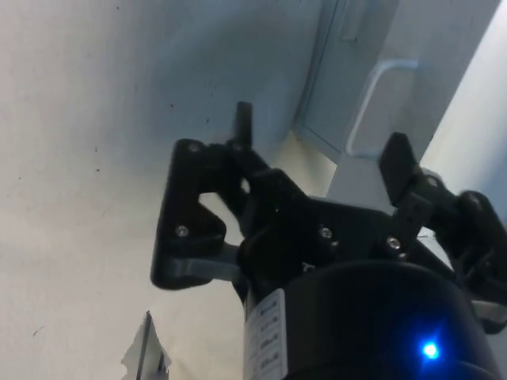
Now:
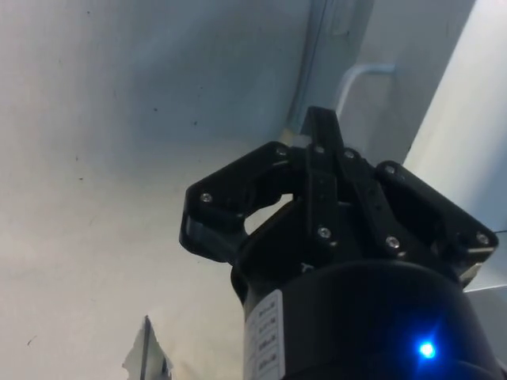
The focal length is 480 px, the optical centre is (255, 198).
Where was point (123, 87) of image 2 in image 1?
[144, 82]
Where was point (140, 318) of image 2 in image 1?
[142, 313]
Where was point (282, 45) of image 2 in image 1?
[292, 48]
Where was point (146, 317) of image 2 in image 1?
[147, 312]
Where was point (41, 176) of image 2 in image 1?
[60, 167]
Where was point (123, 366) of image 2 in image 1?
[122, 362]
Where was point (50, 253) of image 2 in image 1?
[62, 244]
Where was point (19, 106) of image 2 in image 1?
[45, 96]
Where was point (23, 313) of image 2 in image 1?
[31, 304]
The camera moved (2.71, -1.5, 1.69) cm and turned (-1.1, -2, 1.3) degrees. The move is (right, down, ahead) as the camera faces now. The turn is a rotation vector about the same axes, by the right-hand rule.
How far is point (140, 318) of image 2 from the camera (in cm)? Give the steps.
Match in image 1: (142, 313)
Lens distortion: small
Without the rotation = (142, 313) rotated by (1.1, 2, -1.3) degrees = (162, 305)
Shift in x = 162 - 140 = 22 px
Pixels from centre = 162 - 255 = -93 px
Depth = (focal length * move right - pixels from centre * move ahead) / shift = (480 * 2.71 - (-93) * 1.69) / 22 = (1300.8 - (-157.17)) / 22 = 1457.97 / 22 = 66.3 cm
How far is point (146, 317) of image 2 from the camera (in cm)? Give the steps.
Match in image 1: (147, 312)
Lens distortion: small
Without the rotation = (147, 312) rotated by (1.1, 2, -1.3) degrees = (167, 304)
Shift in x = 167 - 146 = 21 px
Pixels from centre = 167 - 255 = -88 px
Depth = (focal length * move right - pixels from centre * move ahead) / shift = (480 * 2.71 - (-88) * 1.69) / 21 = (1300.8 - (-148.72)) / 21 = 1449.52 / 21 = 69.0 cm
